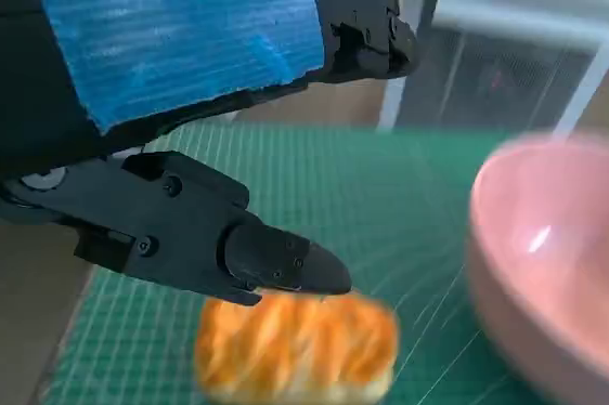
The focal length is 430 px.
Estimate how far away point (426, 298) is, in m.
0.296
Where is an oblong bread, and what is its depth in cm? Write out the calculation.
Pixel: (296, 351)
Opposite edges: (194, 352), (397, 355)
Apparent span = √((397 - 194)² + (355 - 352)²) = 203 px
Real span ≈ 10.6 cm
Depth = focal length × real span / apparent span = 430 × 10.6 / 203 = 22.5 cm
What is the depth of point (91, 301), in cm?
26.7
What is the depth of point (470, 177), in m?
0.400
